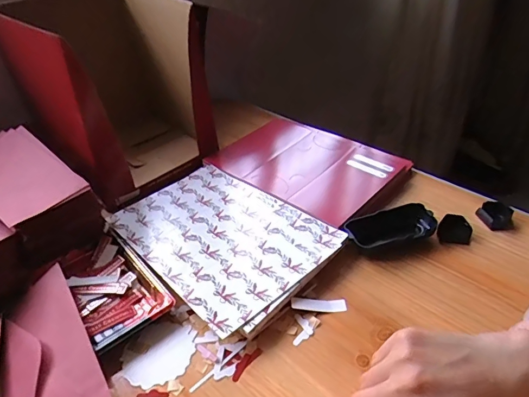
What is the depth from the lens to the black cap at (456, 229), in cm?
52.4
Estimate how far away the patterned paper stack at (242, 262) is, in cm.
52.0
